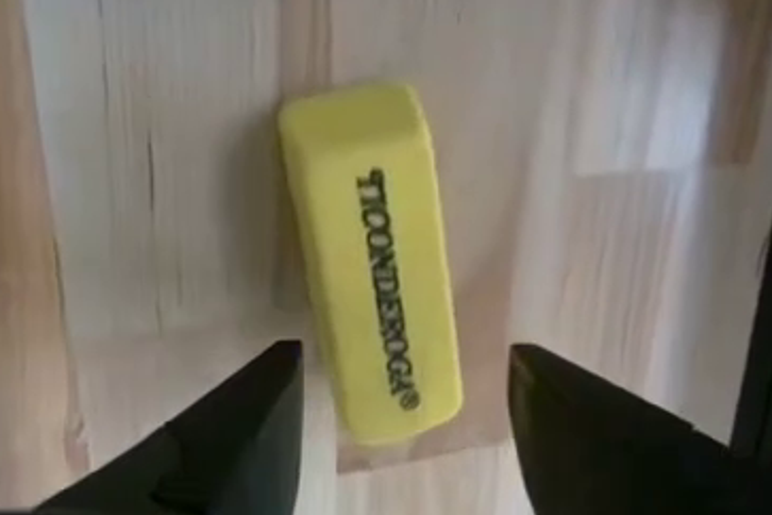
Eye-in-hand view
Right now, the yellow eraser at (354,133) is 4 cm from the gripper tips.
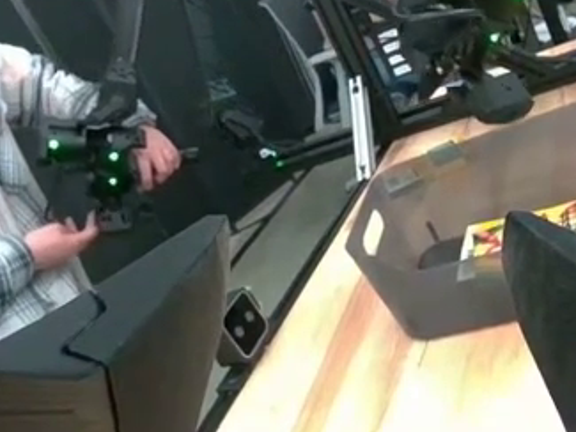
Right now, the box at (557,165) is 37 cm from the gripper tips.
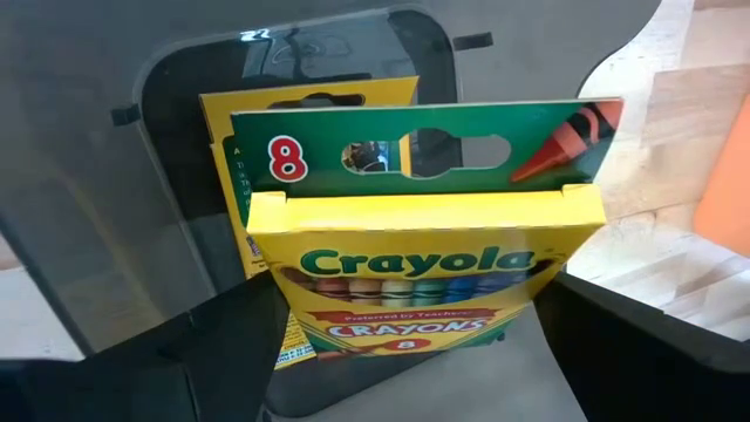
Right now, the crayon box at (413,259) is 3 cm from the gripper tips.
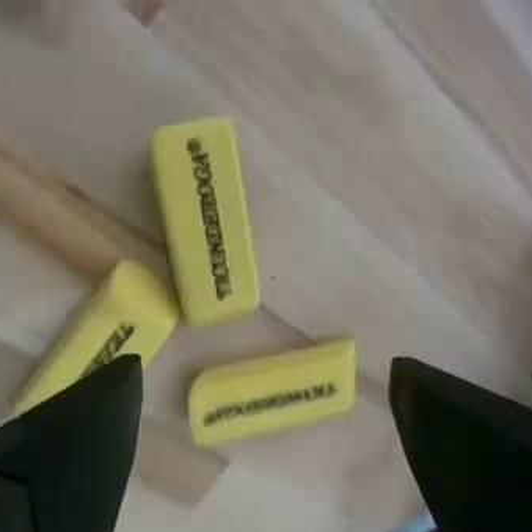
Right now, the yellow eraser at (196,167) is 6 cm from the gripper tips.
